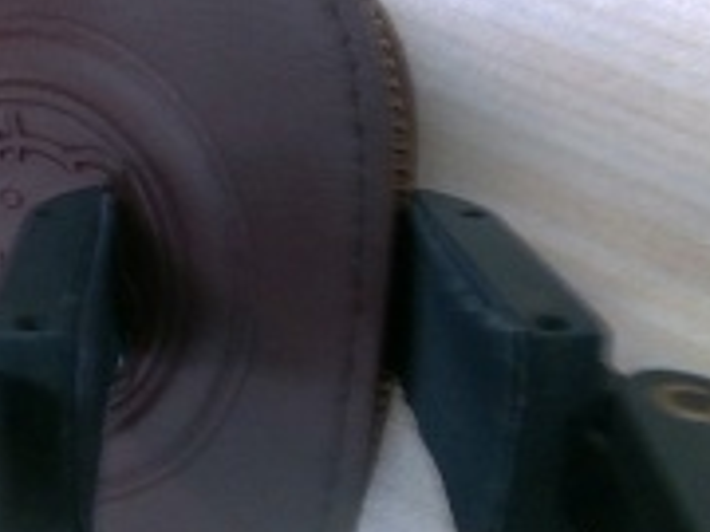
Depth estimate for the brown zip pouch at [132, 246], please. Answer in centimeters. 9.1 centimeters.
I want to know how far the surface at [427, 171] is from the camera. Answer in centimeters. 12.2 centimeters.
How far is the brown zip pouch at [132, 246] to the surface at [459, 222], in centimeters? 3.5 centimeters.
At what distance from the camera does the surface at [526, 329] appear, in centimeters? 7.4 centimeters.
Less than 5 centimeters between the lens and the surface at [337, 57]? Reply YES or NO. NO.
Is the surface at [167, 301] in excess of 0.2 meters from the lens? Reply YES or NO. NO.
